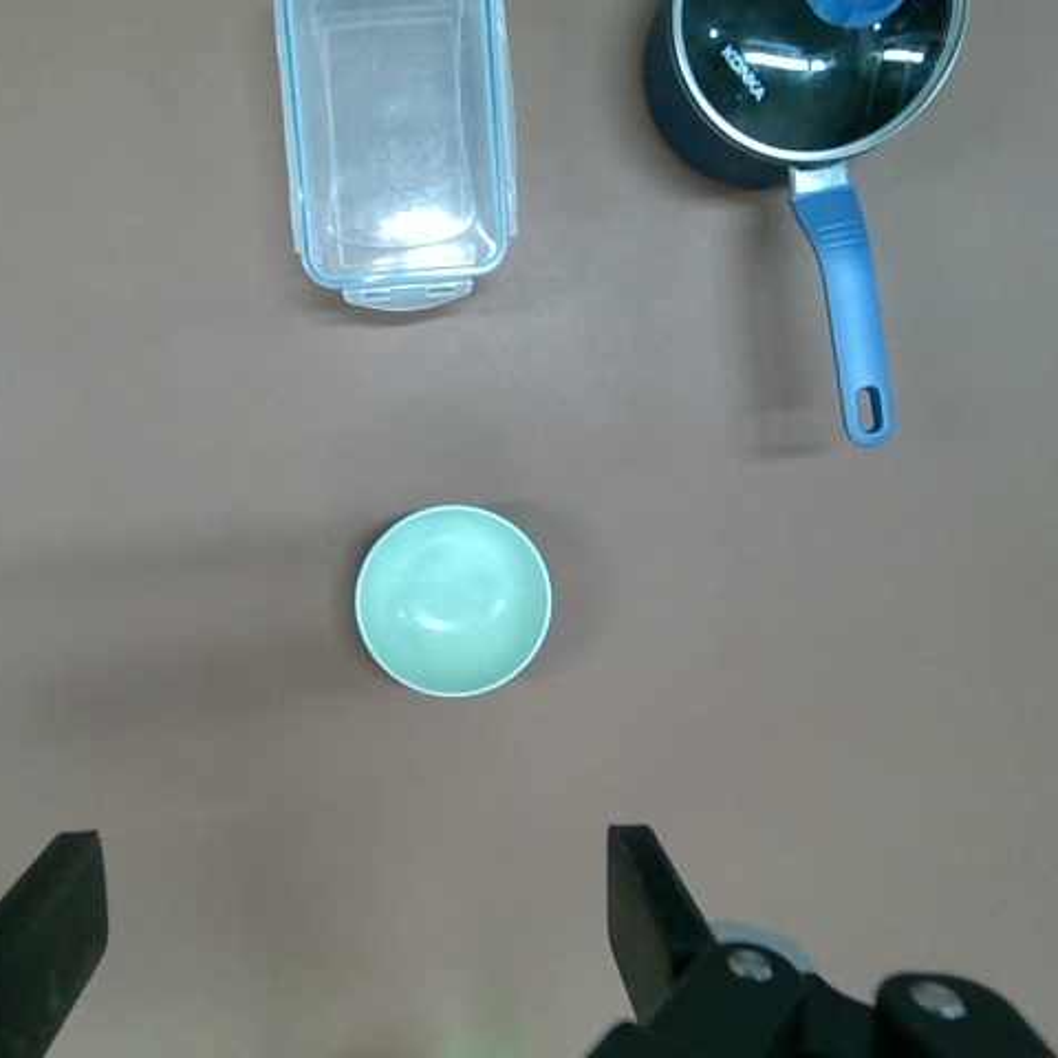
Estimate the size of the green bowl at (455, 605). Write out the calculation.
True size ≈ 13.9 cm
Opposite edges: (355, 600), (552, 600)
Apparent size = 552 - 355 = 197 px
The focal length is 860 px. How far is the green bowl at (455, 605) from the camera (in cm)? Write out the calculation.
Distance from the camera = focal length · true size / apparent size = 860 · 13.9 / 197 = 60.7 cm
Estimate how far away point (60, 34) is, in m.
0.580
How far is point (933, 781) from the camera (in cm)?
65.3
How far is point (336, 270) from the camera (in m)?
0.550
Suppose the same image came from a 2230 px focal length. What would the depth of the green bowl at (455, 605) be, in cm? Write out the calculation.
Distance from the camera = focal length · true size / apparent size = 2230 · 13.9 / 197 = 157.3 cm
